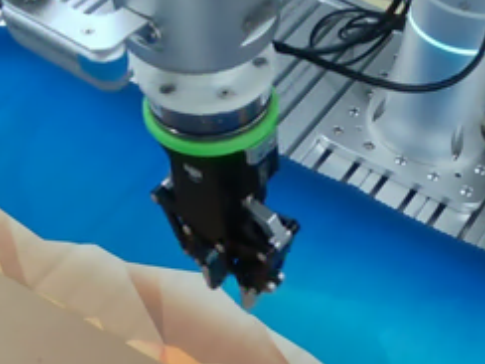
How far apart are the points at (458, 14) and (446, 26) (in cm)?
2.1
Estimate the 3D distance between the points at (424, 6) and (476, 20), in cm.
6.3
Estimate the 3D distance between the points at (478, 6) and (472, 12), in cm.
0.9
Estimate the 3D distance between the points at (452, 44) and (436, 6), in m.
0.05
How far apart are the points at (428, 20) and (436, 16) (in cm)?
1.4
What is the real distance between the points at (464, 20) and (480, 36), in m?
0.03
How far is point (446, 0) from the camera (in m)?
0.98
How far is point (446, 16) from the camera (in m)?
0.99
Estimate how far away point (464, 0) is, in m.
0.97
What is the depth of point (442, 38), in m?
1.01
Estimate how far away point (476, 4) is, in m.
0.97
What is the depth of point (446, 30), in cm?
100.3
